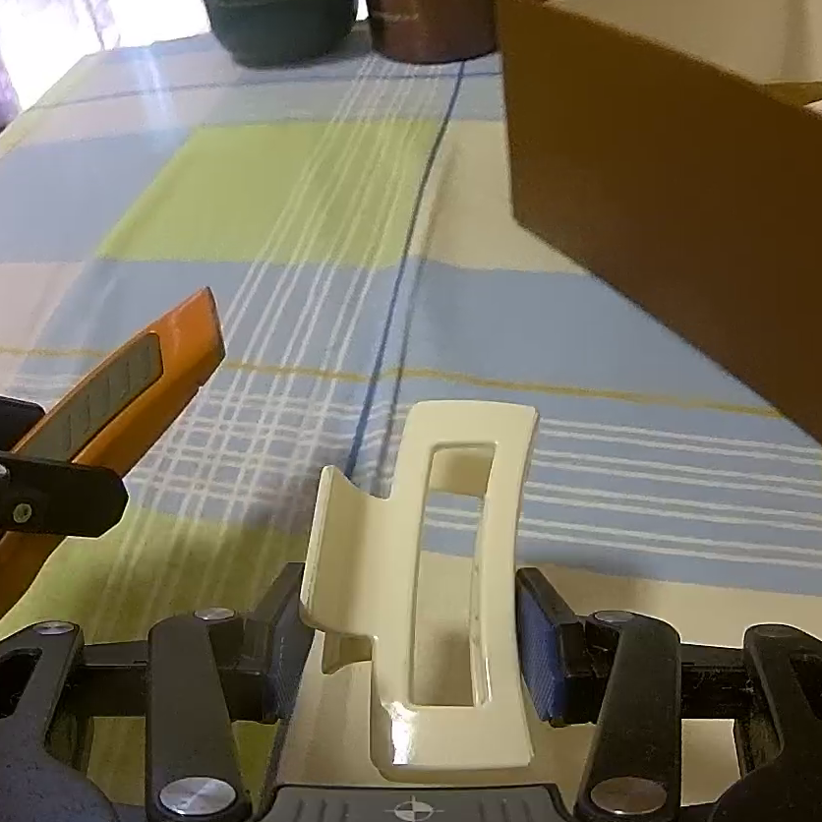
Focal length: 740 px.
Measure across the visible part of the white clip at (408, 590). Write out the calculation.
Actual size ≈ 3.8 cm
Edges: (302, 589), (514, 591)
Apparent size = √((514 - 302)² + (591 - 589)²) = 212 px
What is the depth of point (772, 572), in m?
0.212
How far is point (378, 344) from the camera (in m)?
0.302
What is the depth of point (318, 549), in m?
0.129
